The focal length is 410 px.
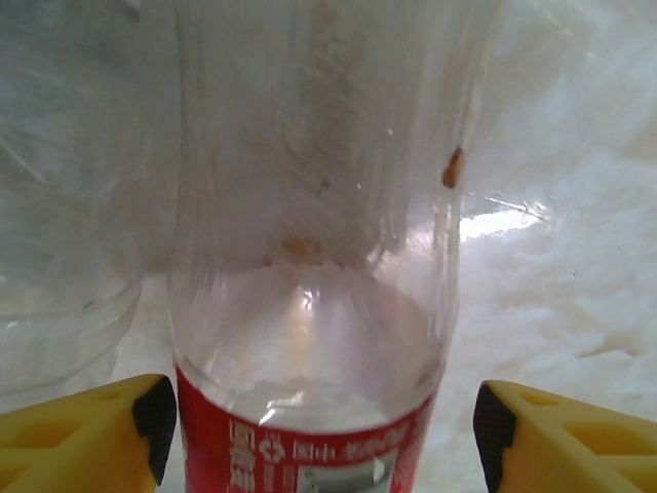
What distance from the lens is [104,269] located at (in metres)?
0.12

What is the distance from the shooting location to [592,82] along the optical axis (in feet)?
0.36

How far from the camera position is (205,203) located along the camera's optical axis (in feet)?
0.37

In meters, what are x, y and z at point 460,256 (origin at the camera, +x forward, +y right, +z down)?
(0.129, 0.044, 0.002)

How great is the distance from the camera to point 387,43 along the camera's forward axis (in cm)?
10.1

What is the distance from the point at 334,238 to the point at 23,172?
85 mm

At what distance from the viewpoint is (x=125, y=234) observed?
11.4 centimetres

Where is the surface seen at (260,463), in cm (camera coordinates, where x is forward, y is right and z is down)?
(7.1, -1.1, 3.8)

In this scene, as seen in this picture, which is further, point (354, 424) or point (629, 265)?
point (629, 265)

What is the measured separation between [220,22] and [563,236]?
0.12 m

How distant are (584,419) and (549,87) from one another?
0.280 feet

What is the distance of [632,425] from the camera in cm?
6.9

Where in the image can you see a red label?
[304,452]

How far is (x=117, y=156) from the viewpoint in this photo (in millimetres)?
105

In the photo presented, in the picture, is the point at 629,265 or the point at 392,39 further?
the point at 629,265

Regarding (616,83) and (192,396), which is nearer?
(192,396)

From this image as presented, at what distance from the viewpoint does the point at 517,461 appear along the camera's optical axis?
7.5cm

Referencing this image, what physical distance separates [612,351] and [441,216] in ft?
0.31
